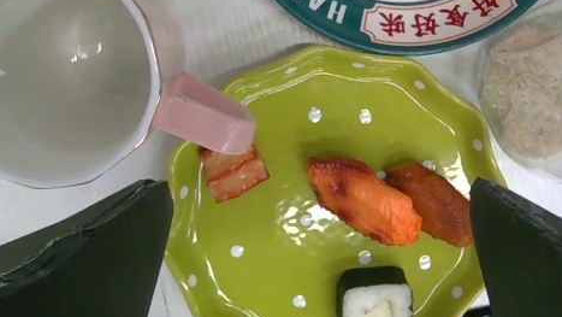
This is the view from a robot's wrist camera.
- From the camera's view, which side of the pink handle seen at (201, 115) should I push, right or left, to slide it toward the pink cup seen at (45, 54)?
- Right
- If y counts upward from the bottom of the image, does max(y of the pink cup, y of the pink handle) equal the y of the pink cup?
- Yes
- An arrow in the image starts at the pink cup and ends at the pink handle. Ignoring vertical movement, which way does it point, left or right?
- Right
